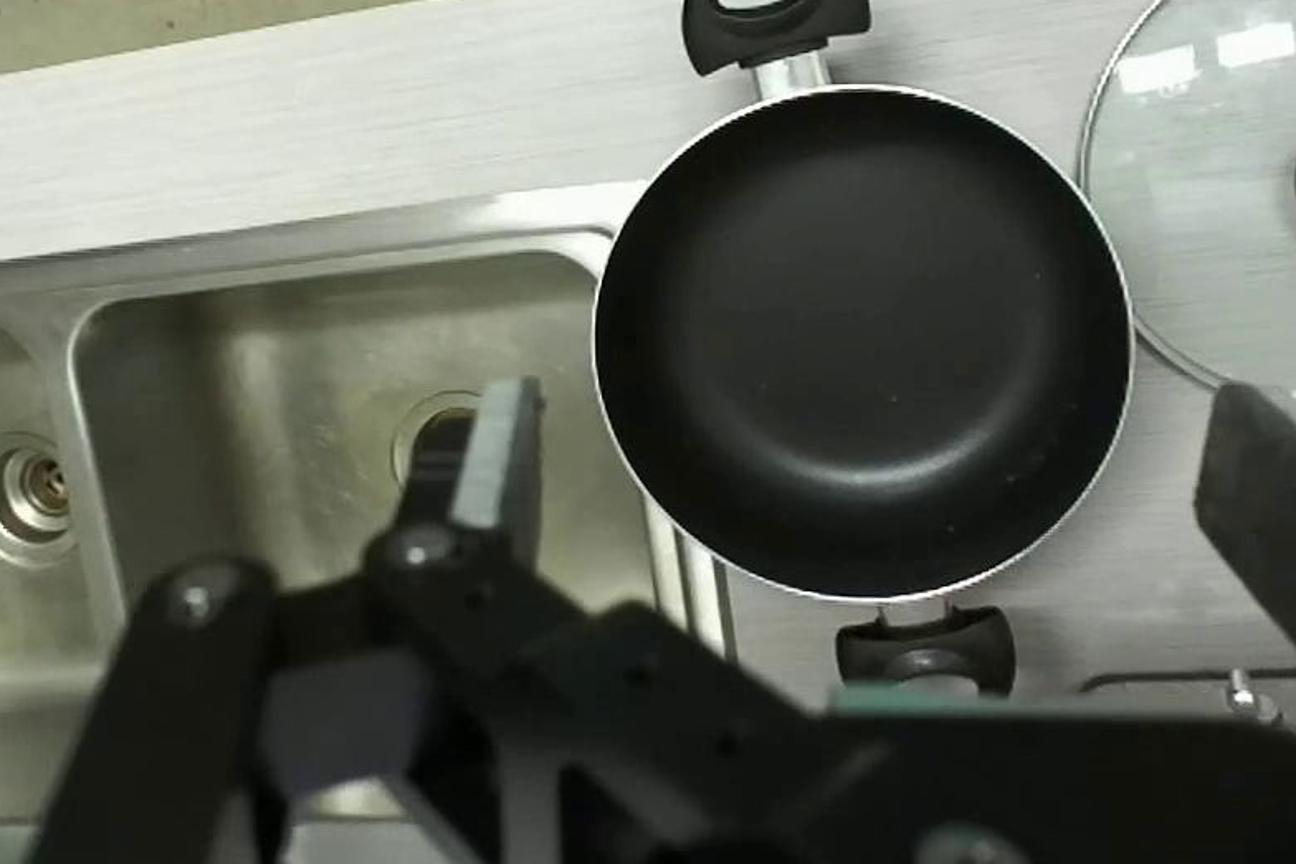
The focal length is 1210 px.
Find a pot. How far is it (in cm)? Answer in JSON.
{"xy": [870, 316], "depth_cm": 66.8}
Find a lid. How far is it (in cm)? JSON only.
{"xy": [1247, 268], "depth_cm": 62.0}
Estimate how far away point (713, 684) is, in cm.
9.0
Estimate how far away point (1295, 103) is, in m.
0.60
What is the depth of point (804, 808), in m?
0.08
